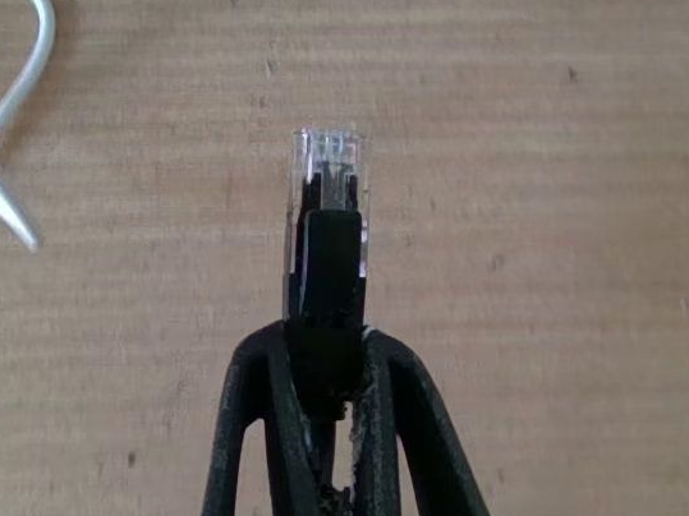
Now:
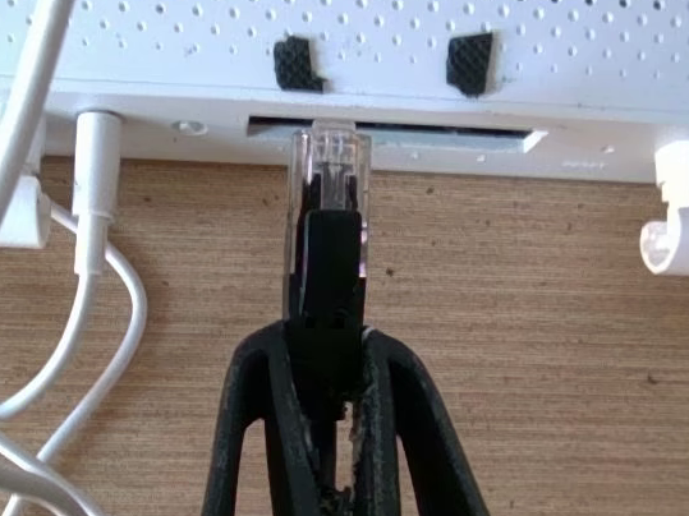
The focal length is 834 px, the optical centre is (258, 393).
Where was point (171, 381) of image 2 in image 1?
[85, 93]
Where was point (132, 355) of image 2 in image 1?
[41, 72]
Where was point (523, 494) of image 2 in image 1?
[444, 194]
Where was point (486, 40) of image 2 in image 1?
out of view
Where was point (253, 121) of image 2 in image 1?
out of view
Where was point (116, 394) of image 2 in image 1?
[30, 109]
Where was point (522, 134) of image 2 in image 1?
out of view
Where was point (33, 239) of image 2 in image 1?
out of view
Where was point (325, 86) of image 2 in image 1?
out of view
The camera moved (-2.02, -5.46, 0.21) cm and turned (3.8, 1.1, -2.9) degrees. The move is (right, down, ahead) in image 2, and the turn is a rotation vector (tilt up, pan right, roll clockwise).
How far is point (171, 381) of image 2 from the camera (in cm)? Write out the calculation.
Same point in image 1: (85, 93)
Lens distortion: small
With the camera's turn undone = (85, 93) rotated by (-3.8, -1.1, 2.9) degrees = (86, 144)
Disparity in y = 144 - 381 = -237 px
Pixels from centre = 144 - 393 = -249 px
Depth = (focal length * move down - pixels from centre * move ahead) / disparity = (834 * (-5.46) - (-249) * 0.21) / (-237) = (-4553.64 - (-52.29)) / (-237) = -4501.35 / (-237) = 19.0 cm
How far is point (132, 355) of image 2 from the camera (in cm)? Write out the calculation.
Same point in image 1: (41, 72)
Lens distortion: small
With the camera's turn undone = (41, 72) rotated by (-3.8, -1.1, 2.9) degrees = (44, 122)
Disparity in y = 122 - 355 = -233 px
Pixels from centre = 122 - 393 = -271 px
Depth = (focal length * move down - pixels from centre * move ahead) / disparity = (834 * (-5.46) - (-271) * 0.21) / (-233) = (-4553.64 - (-56.91)) / (-233) = -4496.73 / (-233) = 19.3 cm
